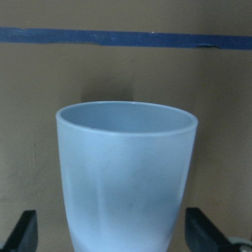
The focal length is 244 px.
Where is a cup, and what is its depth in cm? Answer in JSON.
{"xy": [127, 173], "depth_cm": 12.7}
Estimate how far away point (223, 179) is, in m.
0.20
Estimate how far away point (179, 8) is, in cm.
17.6
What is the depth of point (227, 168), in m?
0.20
